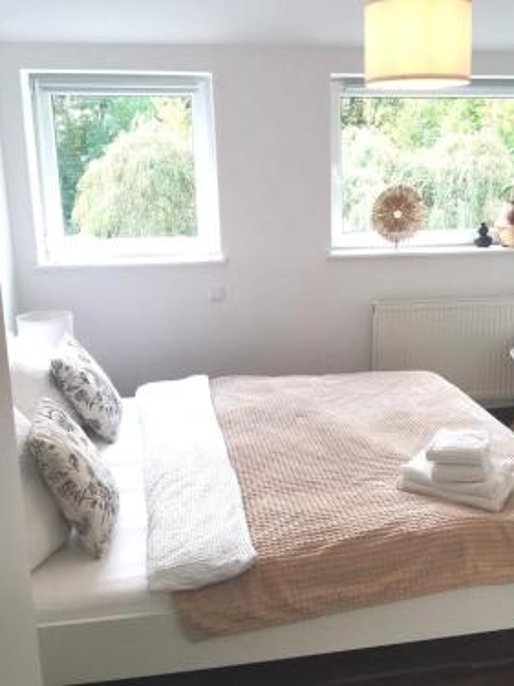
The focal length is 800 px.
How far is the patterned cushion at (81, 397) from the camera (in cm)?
297.5
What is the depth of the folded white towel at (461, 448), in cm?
249.6
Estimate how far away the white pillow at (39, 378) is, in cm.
279.3
